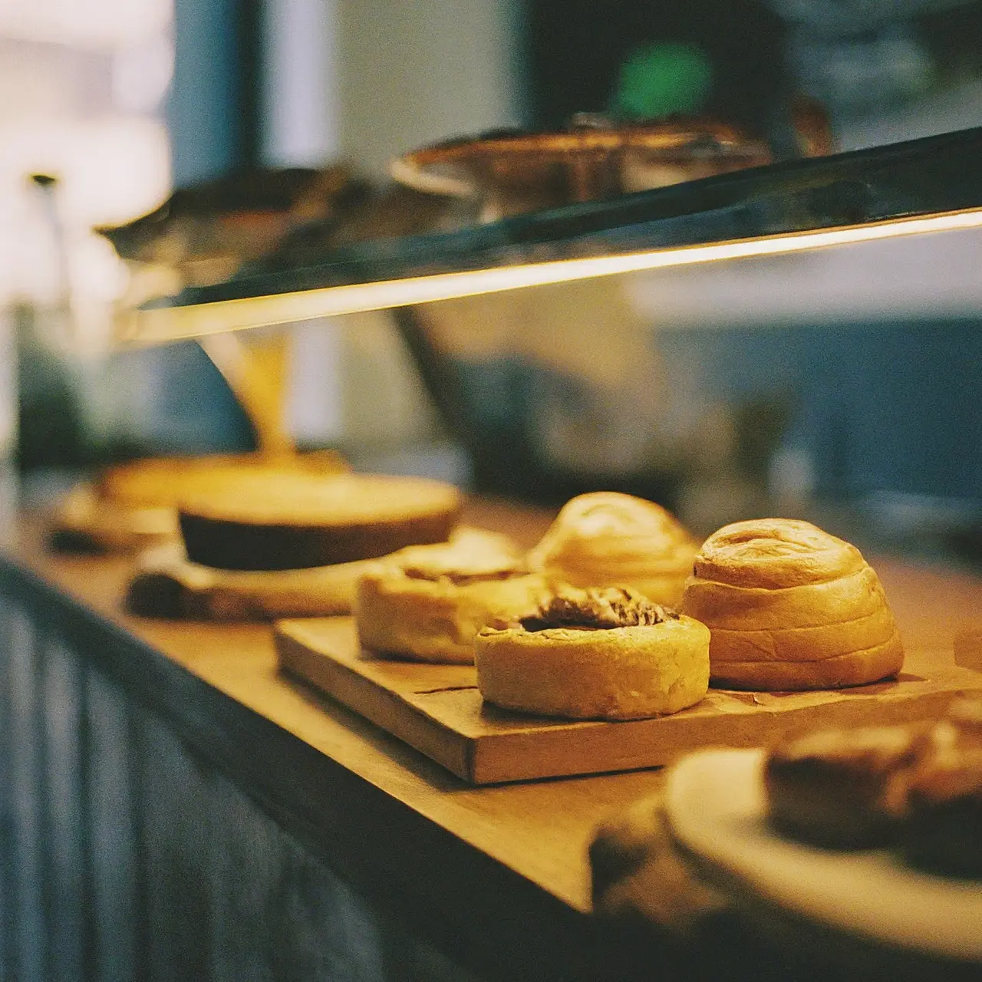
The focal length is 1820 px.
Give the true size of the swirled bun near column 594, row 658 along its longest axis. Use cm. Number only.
10.5
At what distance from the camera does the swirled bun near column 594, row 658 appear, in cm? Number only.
80.8
